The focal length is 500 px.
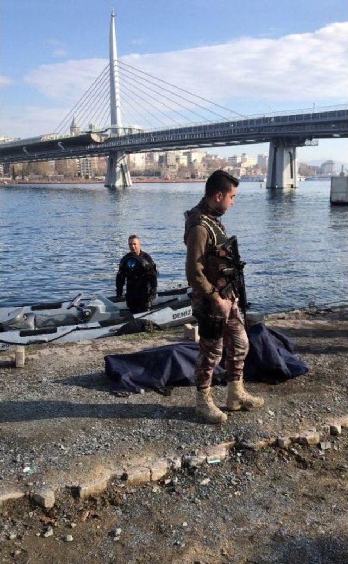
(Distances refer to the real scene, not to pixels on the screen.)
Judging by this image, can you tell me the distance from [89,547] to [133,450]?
41.7 inches

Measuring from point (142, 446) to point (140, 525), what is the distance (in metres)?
0.92

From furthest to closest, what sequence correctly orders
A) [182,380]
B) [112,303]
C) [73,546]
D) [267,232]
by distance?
[267,232], [112,303], [182,380], [73,546]

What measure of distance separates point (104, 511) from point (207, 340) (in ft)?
5.52

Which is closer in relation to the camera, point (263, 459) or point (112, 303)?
point (263, 459)

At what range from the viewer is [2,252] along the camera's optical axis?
90.9 ft

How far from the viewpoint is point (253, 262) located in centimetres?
2342

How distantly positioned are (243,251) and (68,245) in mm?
10545

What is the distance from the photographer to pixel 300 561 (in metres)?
3.02

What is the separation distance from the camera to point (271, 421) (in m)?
4.67

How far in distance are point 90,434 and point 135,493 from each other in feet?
2.89

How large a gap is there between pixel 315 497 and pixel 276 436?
798 millimetres

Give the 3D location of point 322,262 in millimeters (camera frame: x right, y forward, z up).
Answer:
(7034, 23828, 926)

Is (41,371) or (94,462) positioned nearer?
(94,462)

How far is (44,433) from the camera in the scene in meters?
4.37

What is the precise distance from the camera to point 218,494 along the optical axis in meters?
3.67

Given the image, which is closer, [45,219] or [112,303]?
[112,303]

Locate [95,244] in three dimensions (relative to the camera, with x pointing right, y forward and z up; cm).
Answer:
(-466, 3008, 224)

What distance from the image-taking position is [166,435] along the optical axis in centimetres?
439

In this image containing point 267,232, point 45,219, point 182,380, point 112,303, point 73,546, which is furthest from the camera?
point 45,219

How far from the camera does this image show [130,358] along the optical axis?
568 centimetres

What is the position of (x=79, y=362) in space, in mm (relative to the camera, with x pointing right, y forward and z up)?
(-1179, 6262, -1000)

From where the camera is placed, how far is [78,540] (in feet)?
10.4
